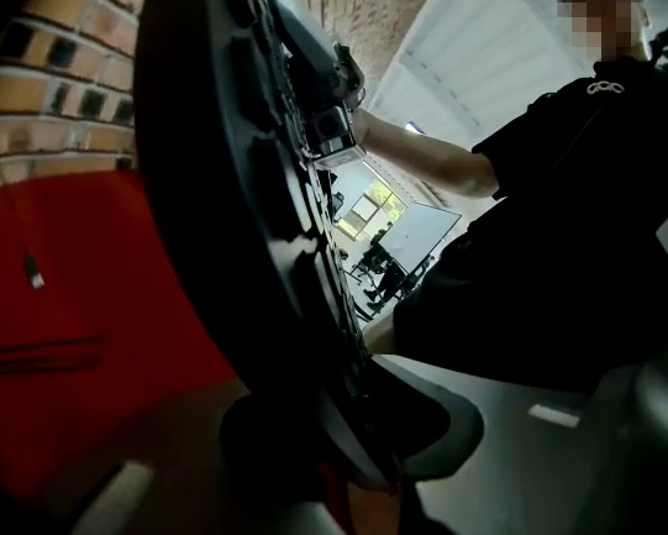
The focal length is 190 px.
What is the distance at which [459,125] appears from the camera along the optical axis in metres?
1.95

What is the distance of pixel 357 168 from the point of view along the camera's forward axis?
12.071ft

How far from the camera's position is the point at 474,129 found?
1806mm

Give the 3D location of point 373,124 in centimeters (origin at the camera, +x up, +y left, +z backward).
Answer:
(21.3, -5.5, -23.2)

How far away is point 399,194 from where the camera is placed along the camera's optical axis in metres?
3.69

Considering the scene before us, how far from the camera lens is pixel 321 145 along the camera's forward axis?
0.566 feet

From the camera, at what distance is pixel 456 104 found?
167.4 cm

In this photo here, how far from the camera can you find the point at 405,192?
12.037ft

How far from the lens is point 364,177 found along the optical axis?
3.70 m

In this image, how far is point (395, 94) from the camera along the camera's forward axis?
87.59 inches
